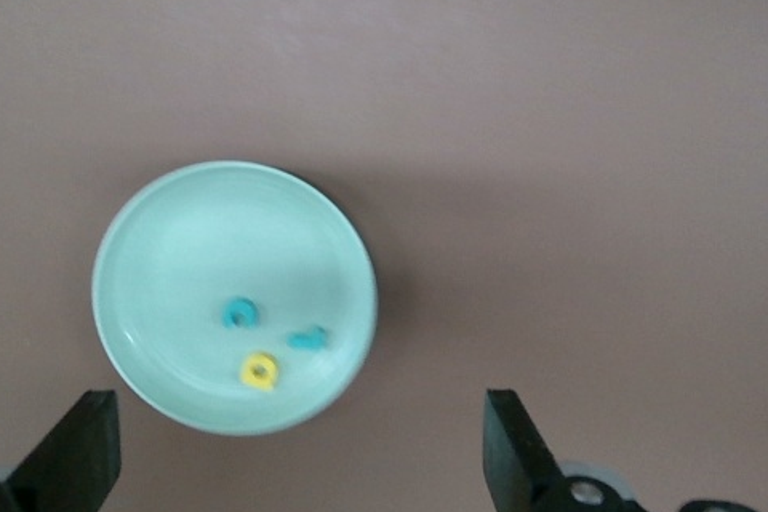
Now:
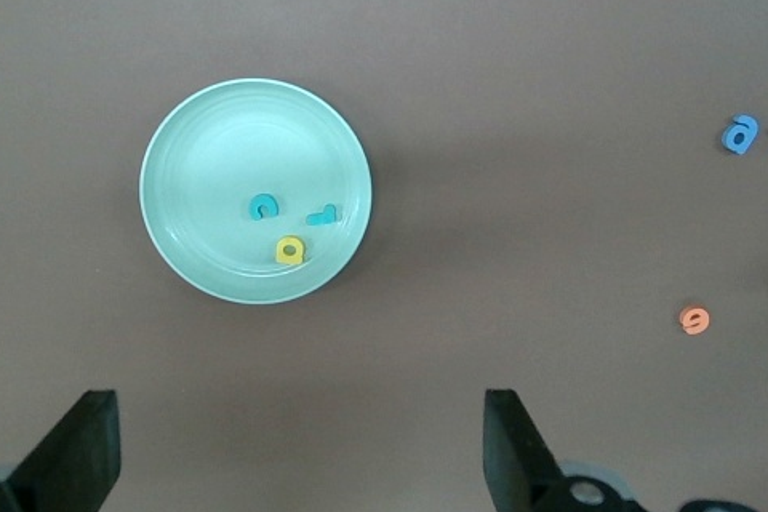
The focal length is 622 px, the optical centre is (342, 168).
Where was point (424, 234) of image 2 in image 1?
[423, 384]
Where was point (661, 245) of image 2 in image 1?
[699, 456]
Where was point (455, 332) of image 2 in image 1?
[433, 504]
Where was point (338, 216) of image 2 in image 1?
[326, 343]
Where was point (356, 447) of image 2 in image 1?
out of view
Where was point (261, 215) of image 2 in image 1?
[235, 322]
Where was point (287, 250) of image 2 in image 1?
[257, 371]
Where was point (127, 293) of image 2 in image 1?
[56, 376]
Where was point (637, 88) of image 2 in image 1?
[710, 269]
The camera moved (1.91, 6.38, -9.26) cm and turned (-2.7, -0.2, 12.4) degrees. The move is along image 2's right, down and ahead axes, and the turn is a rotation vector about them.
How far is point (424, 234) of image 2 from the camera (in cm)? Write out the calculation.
Match in image 1: (423, 384)
Lens distortion: small
Without the rotation = (423, 384) rotated by (2.7, 0.2, -12.4) degrees = (465, 330)
Shift in y = 330 - 234 = 96 px
Pixels from centre = 330 - 168 = 162 px
Depth = (focal length · move down - pixels from centre · move ahead) / shift = (622 · 6.38 - 162 · (-9.26)) / 96 = (3968.36 - (-1500.12)) / 96 = 5468.48 / 96 = 57.0 cm
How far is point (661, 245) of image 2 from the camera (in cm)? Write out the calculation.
Match in image 1: (699, 456)
Lens distortion: small
Without the rotation = (699, 456) rotated by (2.7, 0.2, -12.4) degrees = (745, 340)
Shift in y = 340 - 245 = 95 px
Pixels from centre = 340 - 168 = 172 px
Depth = (focal length · move down - pixels from centre · move ahead) / shift = (622 · 6.38 - 172 · (-9.26)) / 95 = (3968.36 - (-1592.72)) / 95 = 5561.08 / 95 = 58.5 cm
